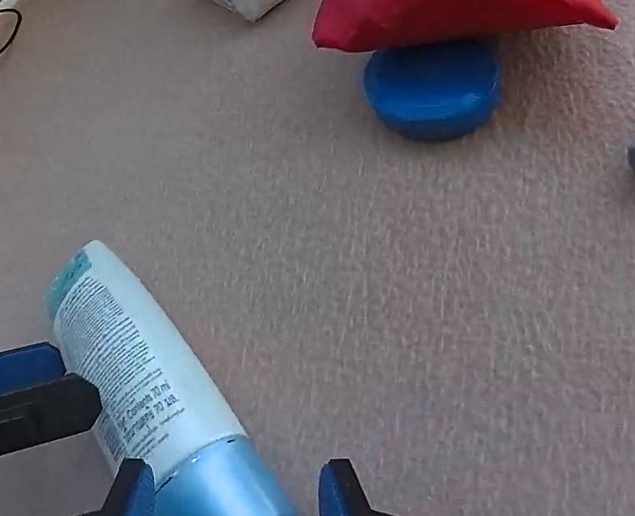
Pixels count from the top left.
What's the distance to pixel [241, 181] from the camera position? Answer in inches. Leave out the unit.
7.8

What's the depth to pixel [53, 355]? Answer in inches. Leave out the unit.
7.0

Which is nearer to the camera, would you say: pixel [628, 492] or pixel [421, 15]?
pixel [628, 492]

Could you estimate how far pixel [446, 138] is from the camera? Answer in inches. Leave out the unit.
6.7

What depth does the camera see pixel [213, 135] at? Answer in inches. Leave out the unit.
8.5

